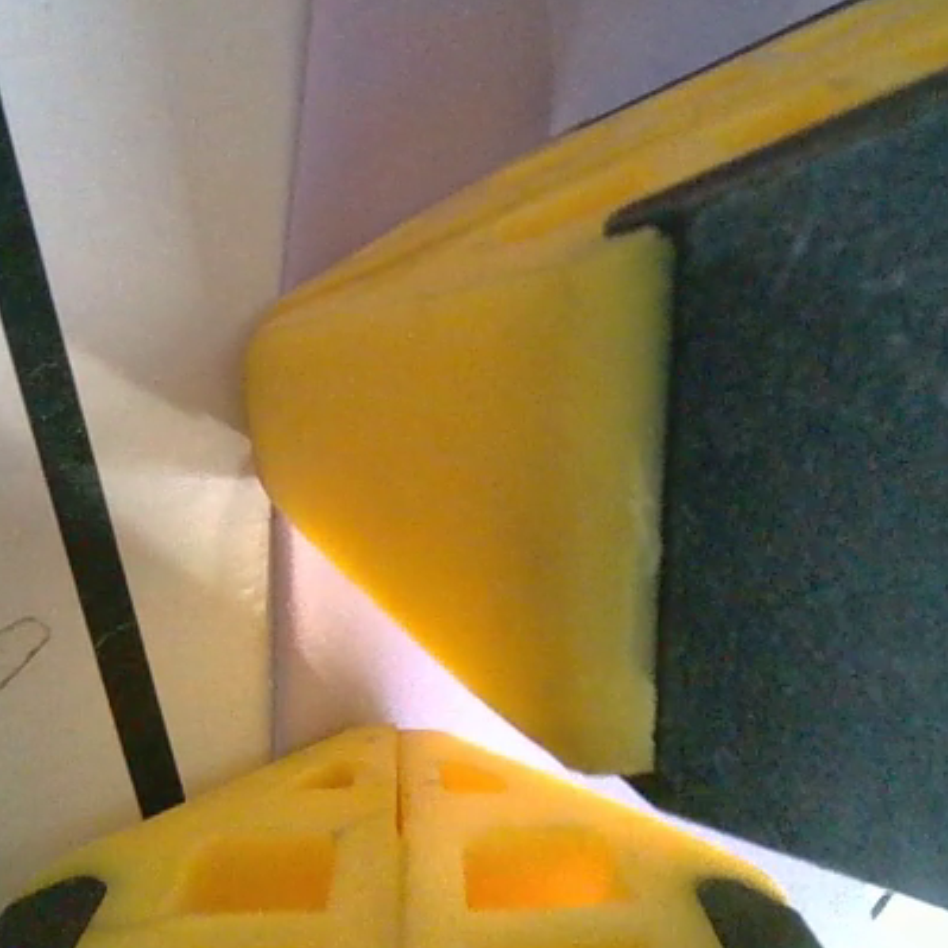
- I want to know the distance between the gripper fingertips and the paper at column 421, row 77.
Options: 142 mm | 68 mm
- 68 mm
